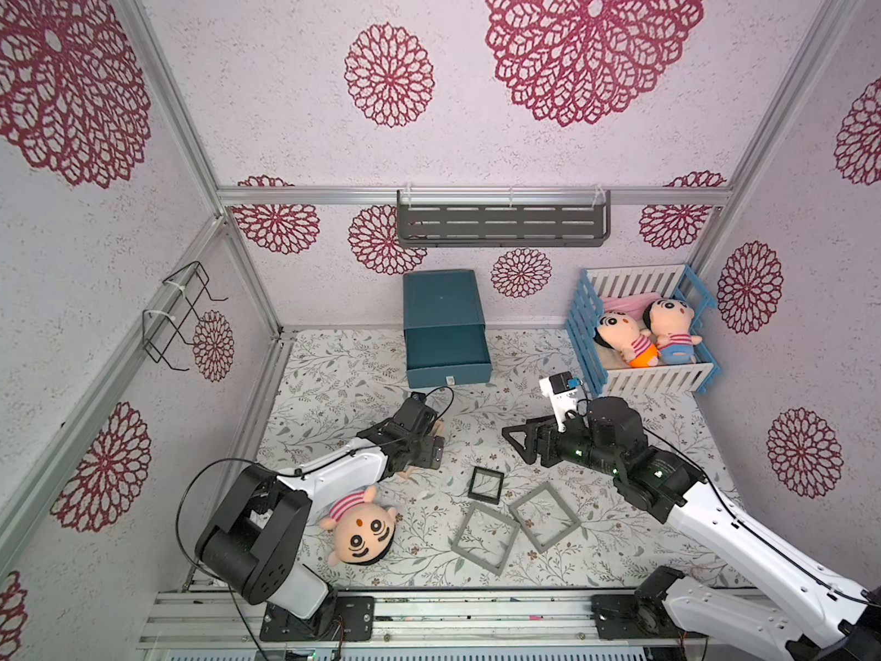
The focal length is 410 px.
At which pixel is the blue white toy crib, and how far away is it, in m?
(631, 329), 1.038 m
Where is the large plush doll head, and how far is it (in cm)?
(364, 535), 76.7 cm
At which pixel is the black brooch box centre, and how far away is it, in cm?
(485, 485), 93.0 cm
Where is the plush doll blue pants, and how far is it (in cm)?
(670, 319), 104.5 cm
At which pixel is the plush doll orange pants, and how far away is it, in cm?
(618, 331), 104.9 cm
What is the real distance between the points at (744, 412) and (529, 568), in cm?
62.3
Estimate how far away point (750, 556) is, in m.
0.452
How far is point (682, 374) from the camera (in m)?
1.032
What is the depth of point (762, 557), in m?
0.451
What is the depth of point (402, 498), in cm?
90.9
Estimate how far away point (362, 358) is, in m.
1.170
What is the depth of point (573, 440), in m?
0.637
